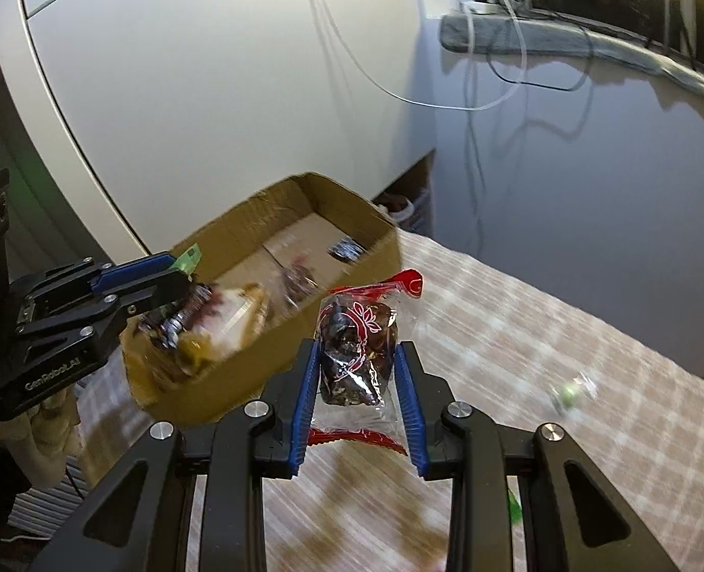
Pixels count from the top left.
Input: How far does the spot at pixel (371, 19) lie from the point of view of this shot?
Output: Its depth is about 0.382 metres.
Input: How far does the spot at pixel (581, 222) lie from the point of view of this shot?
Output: Its depth is about 0.527 metres.
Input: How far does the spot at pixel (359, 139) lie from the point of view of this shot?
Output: Its depth is about 0.502 metres.
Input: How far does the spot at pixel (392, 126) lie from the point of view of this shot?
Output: Its depth is about 0.548 metres.
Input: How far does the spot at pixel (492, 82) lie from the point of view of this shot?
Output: Its depth is about 0.471 metres.
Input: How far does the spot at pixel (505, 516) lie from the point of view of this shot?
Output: Its depth is about 0.044 metres.
